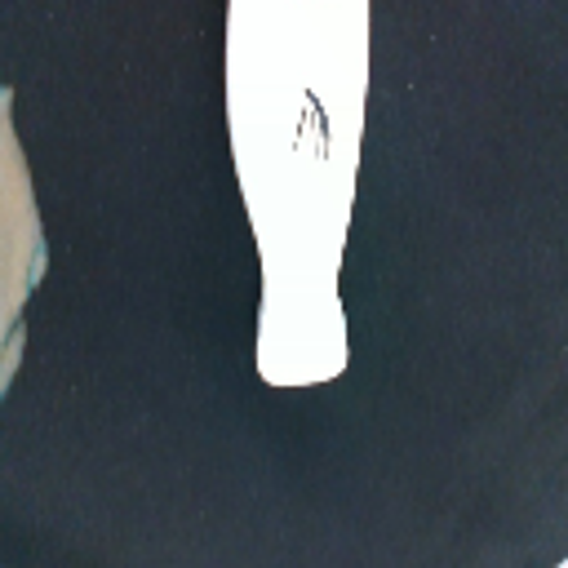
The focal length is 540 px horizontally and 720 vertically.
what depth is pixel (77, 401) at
approx. 15.7 cm
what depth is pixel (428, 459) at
approx. 16.6 cm
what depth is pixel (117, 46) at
approx. 12.0 cm
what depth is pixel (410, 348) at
approx. 15.1 cm
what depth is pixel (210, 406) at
approx. 15.8 cm
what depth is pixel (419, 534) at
approx. 17.8 cm
